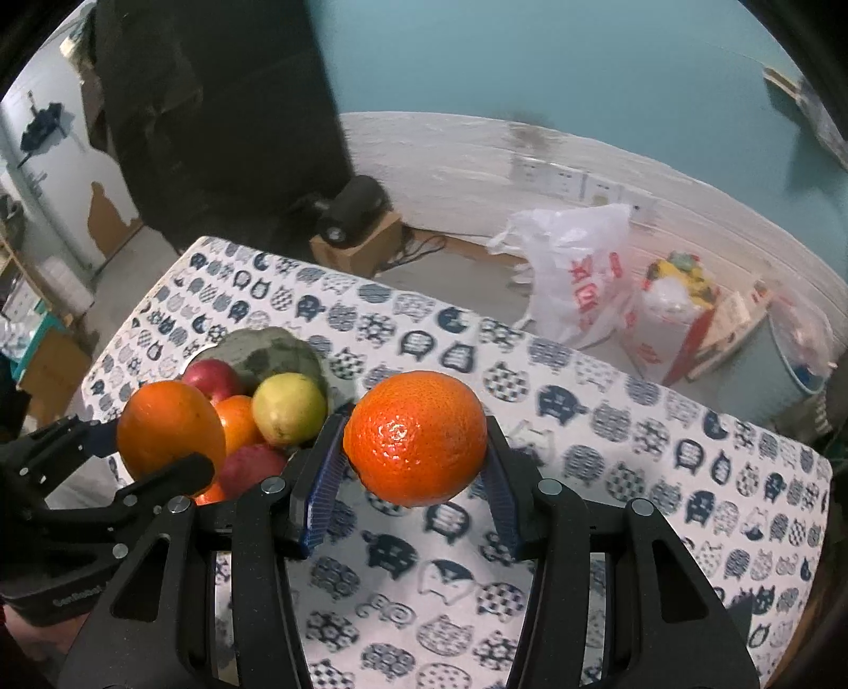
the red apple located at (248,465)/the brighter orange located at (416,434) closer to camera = The brighter orange.
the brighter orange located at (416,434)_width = 0.043 metres.
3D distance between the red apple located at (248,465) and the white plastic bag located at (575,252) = 0.633 metres.
